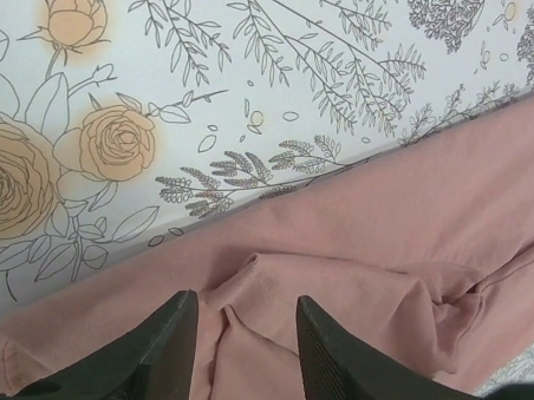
Prompt: is the gripper right of the pink fabric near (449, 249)
Response: nope

Prompt: please estimate depth for the pink fabric
[centimetres] Digits only.
Response: 28.4

